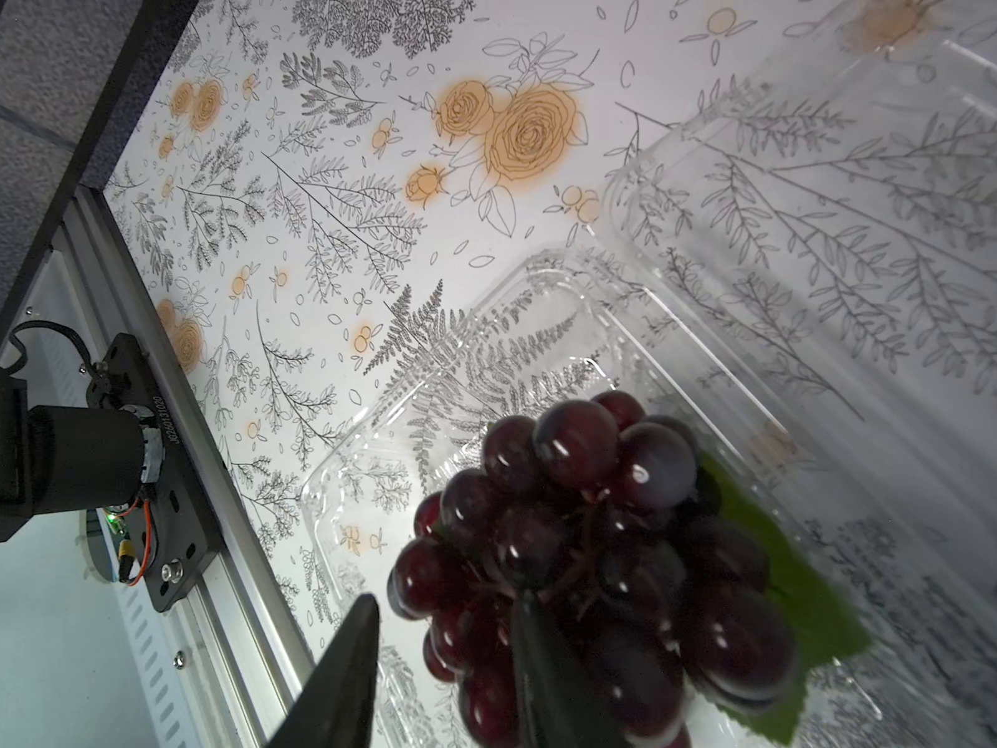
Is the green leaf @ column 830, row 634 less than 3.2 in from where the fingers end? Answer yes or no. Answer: No.
